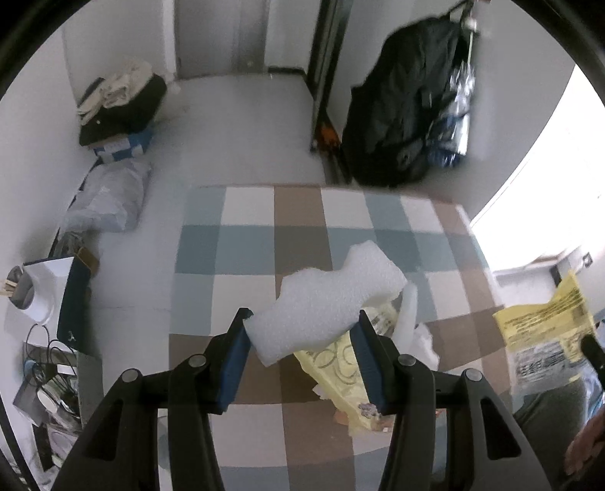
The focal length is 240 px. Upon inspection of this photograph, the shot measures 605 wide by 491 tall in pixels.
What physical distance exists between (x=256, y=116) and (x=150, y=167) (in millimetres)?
711

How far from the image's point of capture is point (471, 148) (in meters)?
0.346

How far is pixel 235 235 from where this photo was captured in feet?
0.844

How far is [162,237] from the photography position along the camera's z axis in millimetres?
711

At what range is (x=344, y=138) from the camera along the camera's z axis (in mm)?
604

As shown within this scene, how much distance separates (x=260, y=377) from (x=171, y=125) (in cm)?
145.4

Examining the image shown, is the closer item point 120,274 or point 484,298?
point 484,298

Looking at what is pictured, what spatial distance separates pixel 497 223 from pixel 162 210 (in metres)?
1.034

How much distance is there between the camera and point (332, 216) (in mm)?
293

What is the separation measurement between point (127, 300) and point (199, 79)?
203.1 centimetres

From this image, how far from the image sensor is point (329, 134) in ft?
3.421

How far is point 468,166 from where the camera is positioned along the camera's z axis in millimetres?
362

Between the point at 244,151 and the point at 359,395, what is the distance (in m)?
1.087

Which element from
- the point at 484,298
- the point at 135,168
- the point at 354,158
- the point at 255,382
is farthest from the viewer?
the point at 135,168

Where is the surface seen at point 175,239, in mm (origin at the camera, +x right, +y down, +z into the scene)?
(-425, -24, 716)

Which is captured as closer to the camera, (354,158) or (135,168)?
(354,158)

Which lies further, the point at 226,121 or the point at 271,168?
the point at 226,121

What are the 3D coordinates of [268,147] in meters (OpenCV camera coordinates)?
(-0.163, -0.480, 1.079)

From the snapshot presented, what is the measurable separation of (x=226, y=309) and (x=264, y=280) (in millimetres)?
48

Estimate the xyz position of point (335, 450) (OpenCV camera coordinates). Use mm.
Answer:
(31, 183, 152)

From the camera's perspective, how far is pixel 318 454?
5.82 inches

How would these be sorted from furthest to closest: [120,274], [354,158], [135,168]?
[135,168]
[120,274]
[354,158]

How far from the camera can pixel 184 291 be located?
21.3cm
